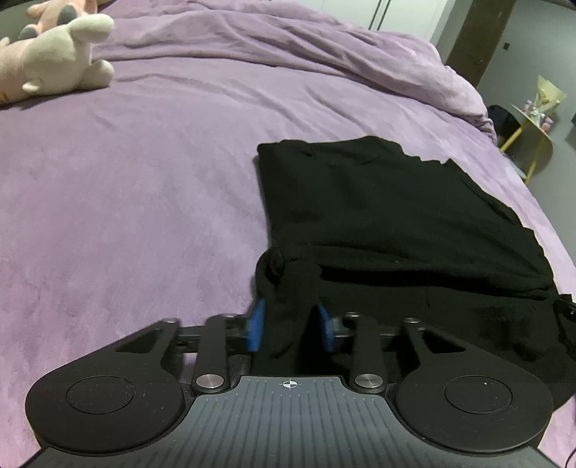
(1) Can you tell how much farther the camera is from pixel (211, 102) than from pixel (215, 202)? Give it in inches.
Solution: 4.8 in
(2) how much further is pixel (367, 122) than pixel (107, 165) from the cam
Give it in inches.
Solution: 7.7 in
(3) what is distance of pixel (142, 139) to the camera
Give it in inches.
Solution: 9.8 in
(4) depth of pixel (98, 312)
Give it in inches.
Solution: 5.1 in
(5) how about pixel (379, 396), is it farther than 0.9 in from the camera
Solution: yes
